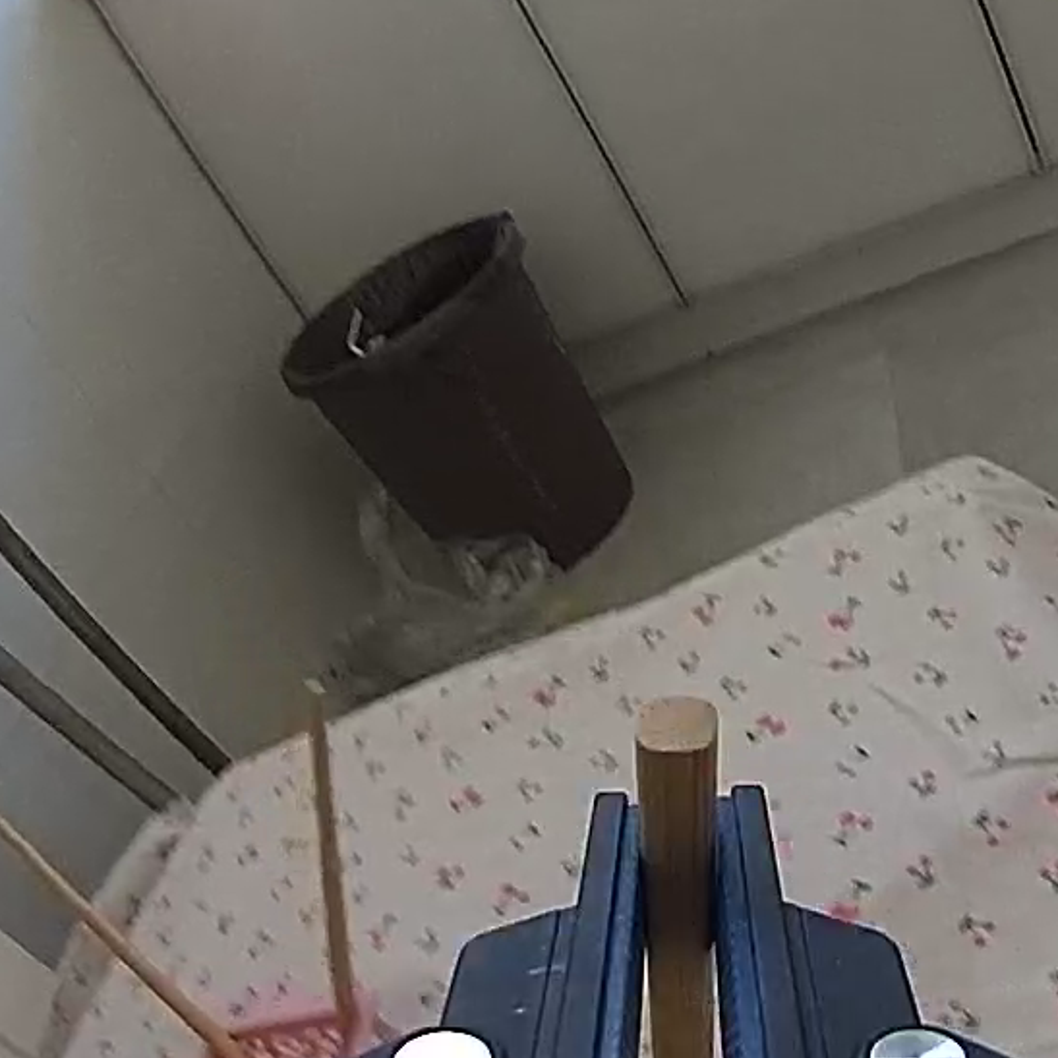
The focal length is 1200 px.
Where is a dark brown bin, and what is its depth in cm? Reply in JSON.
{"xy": [436, 358], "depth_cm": 99.4}
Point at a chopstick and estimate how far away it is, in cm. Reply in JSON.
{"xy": [211, 1031], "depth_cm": 36.5}
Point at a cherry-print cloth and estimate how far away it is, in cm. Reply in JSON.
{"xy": [1016, 734], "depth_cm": 43.6}
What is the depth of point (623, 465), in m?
1.210
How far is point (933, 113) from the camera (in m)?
1.109
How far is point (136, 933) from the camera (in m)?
0.607
